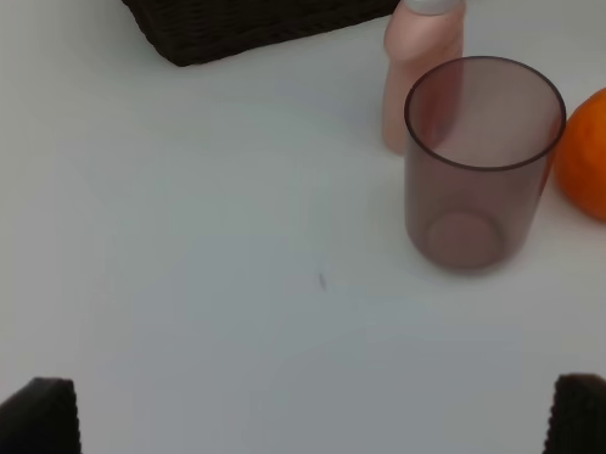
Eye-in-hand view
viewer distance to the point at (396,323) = 38.8 cm
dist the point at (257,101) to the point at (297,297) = 14.7 cm
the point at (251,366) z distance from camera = 37.8 cm
